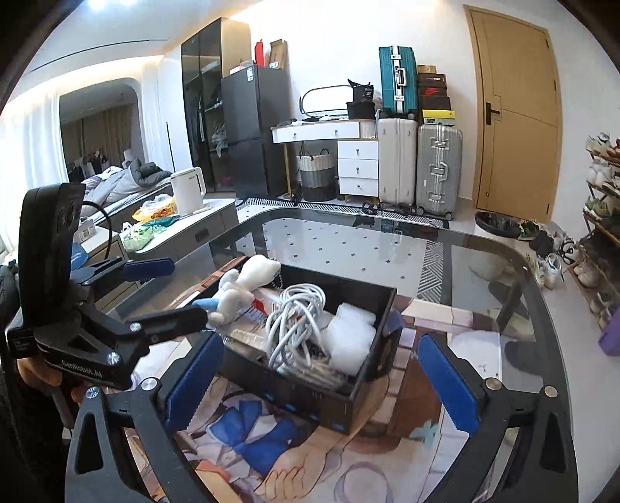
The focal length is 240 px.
Input: Which sits further from the lens, the surface at 356,120 or the surface at 336,203?
Output: surface at 336,203
Input: From the camera, how far is the surface at 386,168? Measure in meters. Digits only.
Output: 1.70
Input: which is deeper the surface at 378,286 or the surface at 440,152
Output: surface at 440,152
Input: Camera-to-surface at 150,336 range? Measure in meters. Digits only.
Output: 0.10
Input: I need the actual distance from the surface at 406,108 to the surface at 356,120, not the on-screen one. Measure in meters. Digits only.
Output: 0.41
Input: Please tell me the depth of the surface at 406,108 as seen from the camera. Measure in meters. Digits only.
Output: 1.41
Input: Let me check the distance from the surface at 440,152 to the surface at 378,286. Measure in meters. Digits only.
Output: 1.68
